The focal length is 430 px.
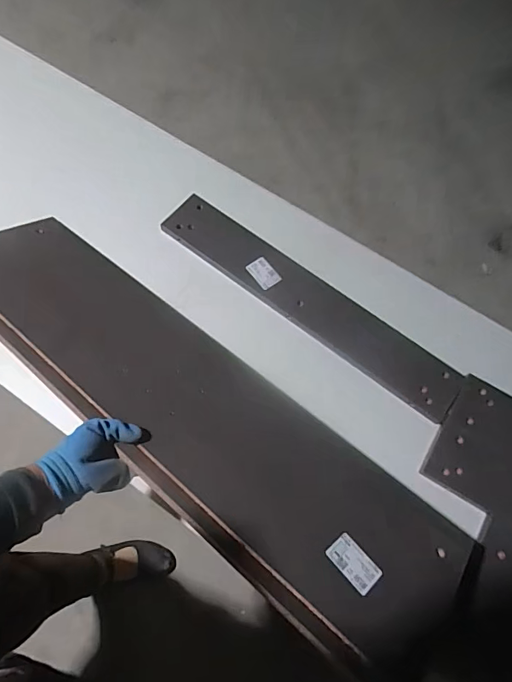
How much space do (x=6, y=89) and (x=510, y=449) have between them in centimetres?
138.1

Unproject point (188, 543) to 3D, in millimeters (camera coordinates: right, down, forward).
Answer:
(-177, 532, 1112)

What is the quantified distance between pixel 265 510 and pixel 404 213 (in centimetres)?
130.8

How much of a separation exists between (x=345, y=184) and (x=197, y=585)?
141.4 cm

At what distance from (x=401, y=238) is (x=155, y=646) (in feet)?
4.966

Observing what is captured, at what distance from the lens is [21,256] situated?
76.9 centimetres

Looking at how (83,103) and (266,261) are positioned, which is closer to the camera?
(266,261)

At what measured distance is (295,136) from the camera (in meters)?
1.667

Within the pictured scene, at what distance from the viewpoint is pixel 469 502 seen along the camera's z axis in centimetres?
69.2

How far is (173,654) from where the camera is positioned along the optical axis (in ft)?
3.532

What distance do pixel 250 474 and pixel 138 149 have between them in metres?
0.850

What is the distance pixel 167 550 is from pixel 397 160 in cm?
153.3

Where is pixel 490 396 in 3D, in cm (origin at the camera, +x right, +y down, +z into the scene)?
(40.7, 9.7, 75.4)

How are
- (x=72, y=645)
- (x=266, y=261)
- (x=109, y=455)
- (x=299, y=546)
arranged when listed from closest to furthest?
(x=109, y=455), (x=299, y=546), (x=266, y=261), (x=72, y=645)

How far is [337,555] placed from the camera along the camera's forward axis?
50.4cm

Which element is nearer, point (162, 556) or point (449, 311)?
point (449, 311)

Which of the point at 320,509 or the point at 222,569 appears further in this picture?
the point at 222,569

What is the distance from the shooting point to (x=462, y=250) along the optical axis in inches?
62.81

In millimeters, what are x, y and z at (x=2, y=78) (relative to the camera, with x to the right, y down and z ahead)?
(-631, -652, 1103)

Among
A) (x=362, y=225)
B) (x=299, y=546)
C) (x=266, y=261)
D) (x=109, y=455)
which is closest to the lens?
(x=109, y=455)

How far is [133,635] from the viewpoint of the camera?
107.8 cm

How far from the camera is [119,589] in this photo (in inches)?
43.98

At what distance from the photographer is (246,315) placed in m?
0.828
